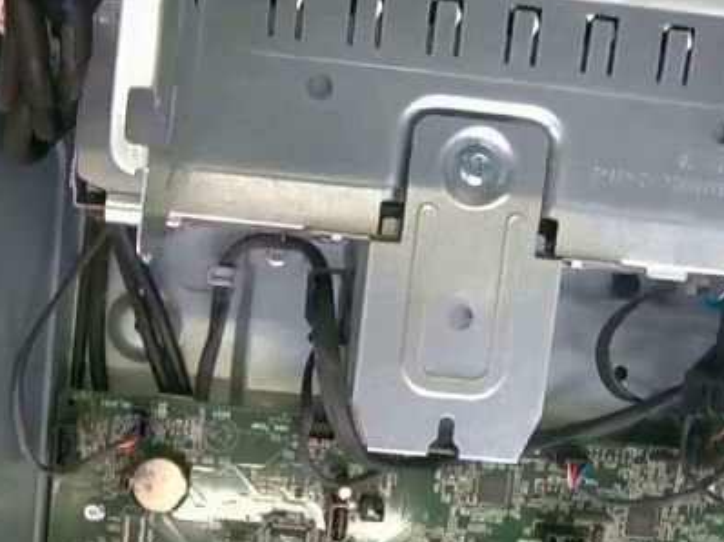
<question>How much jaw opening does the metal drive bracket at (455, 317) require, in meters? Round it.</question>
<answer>0.05</answer>
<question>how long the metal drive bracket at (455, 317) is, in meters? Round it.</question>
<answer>0.08</answer>
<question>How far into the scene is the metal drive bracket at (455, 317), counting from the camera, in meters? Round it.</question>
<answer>0.18</answer>
